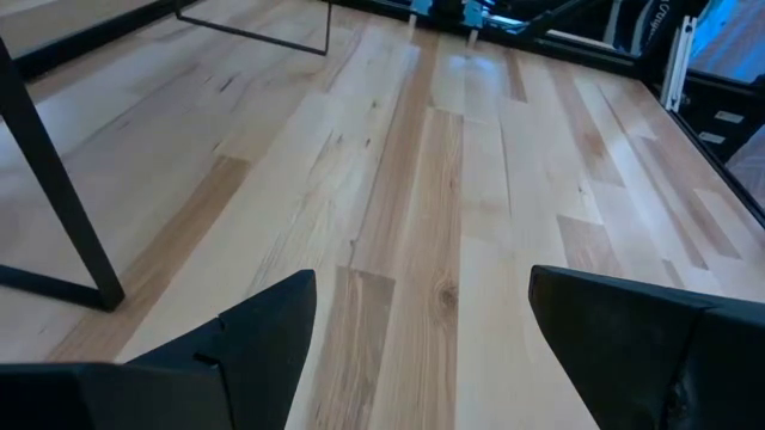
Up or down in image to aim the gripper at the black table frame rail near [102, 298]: down
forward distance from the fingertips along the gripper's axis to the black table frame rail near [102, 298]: 3.1 inches
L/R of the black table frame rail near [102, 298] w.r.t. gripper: left
